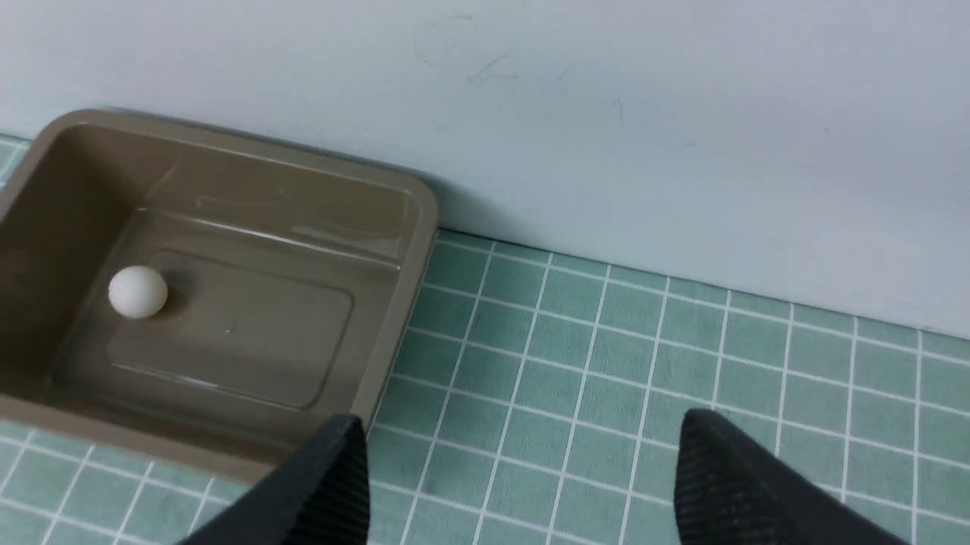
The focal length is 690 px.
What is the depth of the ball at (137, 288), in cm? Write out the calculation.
Actual span ≈ 4.0 cm
Edge pixels: (137, 266), (137, 318)
Span in pixels = 318 - 266 = 52 px
Distance from the camera = focal length × actual span / span in pixels = 690 × 4.0 / 52 = 53.1 cm
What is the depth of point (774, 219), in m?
0.444
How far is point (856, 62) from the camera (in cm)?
30.9
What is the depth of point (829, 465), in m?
0.491
